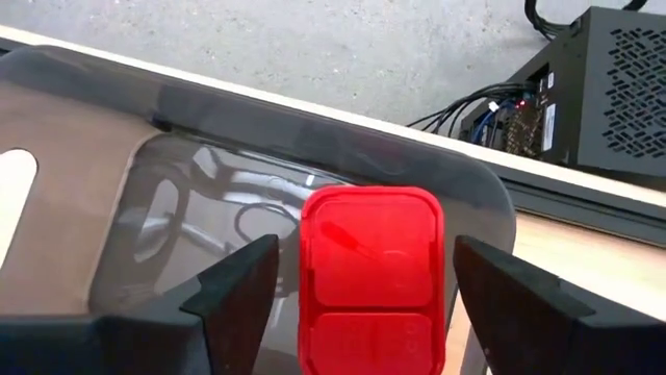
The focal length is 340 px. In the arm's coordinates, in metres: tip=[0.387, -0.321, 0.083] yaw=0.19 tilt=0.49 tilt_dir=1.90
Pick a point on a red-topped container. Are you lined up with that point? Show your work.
Red-topped container: at (372, 273)
Where the gripper would land: (366, 245)
Gap right in the image ≈ 0.002 m
Gap up in the image ≈ -0.007 m
Image right, in the arm's axes = (cos(yaw), sin(yaw)) = (cos(0.19), sin(0.19)) = (0.982, 0.189)
Image up, in the arm's axes = (-sin(yaw), cos(yaw)) = (-0.189, 0.982)
Move = gap right × image right + gap up × image up = 0.002 × (0.982, 0.189) + (-0.007) × (-0.189, 0.982) = (0.003, -0.006) m
Target = tip + move = (0.387, -0.321) + (0.003, -0.006) = (0.390, -0.327) m
Length of the move = √(0.003² + (-0.006)²) = 0.007 m
Lined up (within 0.02 m)? 0.007 < 0.02, so yes
